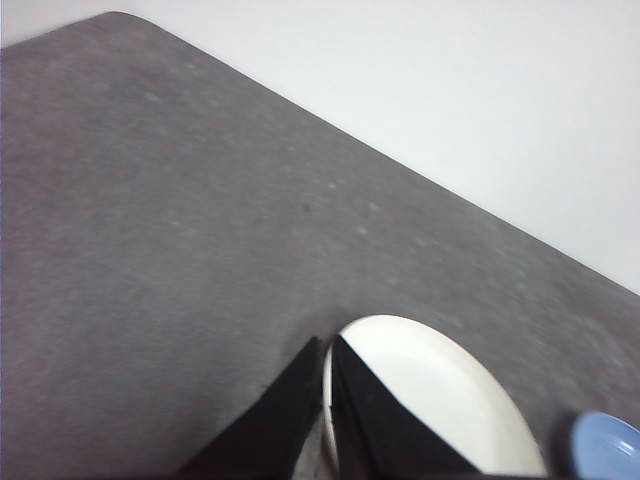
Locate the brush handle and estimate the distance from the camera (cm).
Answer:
I don't see any brush handle in this image.
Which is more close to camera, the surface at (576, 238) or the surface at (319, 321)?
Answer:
the surface at (319, 321)
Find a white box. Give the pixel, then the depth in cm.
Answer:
The camera can't see the white box from here.
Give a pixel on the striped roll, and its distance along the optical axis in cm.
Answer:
The camera can't see the striped roll from here.
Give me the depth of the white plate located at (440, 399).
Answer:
39.8 cm
